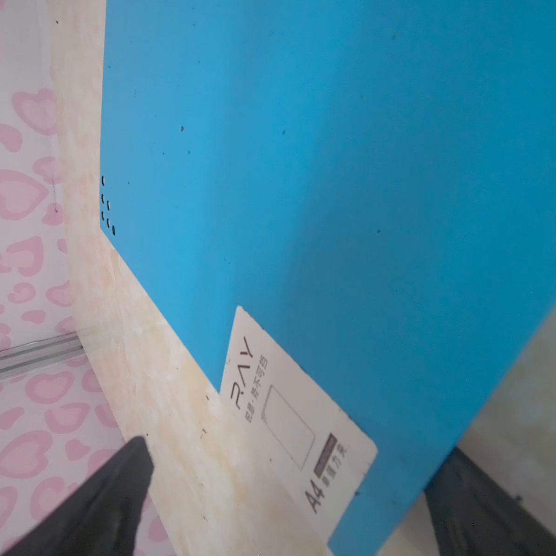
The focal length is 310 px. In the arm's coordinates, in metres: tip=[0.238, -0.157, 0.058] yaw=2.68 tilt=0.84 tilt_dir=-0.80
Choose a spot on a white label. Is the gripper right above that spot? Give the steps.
White label: pixel (317, 450)
Where the gripper would land: (337, 416)
Gap right in the image ~ -0.009 m
Gap up in the image ~ -0.019 m
Image right, in the arm's axes = (cos(yaw), sin(yaw)) = (cos(2.68), sin(2.68)) = (-0.895, 0.445)
Image up, in the arm's axes = (-sin(yaw), cos(yaw)) = (-0.445, -0.895)
Move = gap right * image right + gap up * image up = -0.009 * (-0.895, 0.445) + (-0.019) * (-0.445, -0.895) = (0.017, 0.013) m
New position = tip + move = (0.238, -0.157) + (0.017, 0.013) = (0.255, -0.144) m
Distance to move = sqrt(0.017**2 + 0.013**2) = 0.021 m
Lined up (within 0.02 m)? 0.021 >= 0.02, so no
